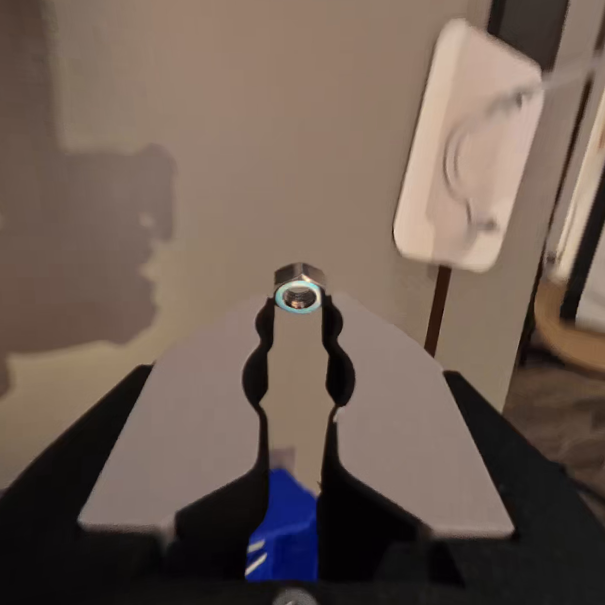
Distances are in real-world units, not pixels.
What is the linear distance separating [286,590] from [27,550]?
3.8cm

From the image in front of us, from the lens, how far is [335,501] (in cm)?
7.0

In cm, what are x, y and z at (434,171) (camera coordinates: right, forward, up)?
(13.8, 44.8, 13.6)

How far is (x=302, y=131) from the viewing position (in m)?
0.38

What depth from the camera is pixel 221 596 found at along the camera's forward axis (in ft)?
0.16

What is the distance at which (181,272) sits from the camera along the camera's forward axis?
0.35 meters

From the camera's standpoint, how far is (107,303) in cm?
33.1

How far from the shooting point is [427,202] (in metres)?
0.45

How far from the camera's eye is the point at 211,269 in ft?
1.19

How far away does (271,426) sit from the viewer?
1.398 ft

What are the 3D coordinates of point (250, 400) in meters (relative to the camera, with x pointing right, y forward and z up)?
(-0.012, 0.092, -0.022)

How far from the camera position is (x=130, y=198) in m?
0.32

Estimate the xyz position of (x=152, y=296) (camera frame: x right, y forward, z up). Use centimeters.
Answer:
(-12.5, 34.5, 0.4)
